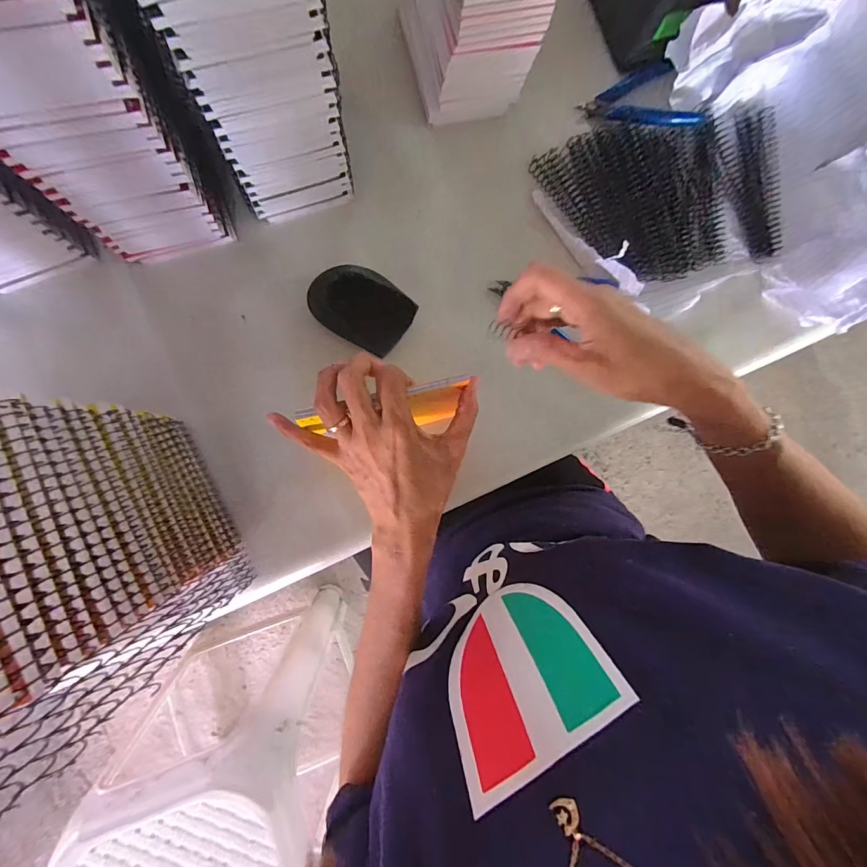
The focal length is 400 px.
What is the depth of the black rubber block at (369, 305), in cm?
35.9
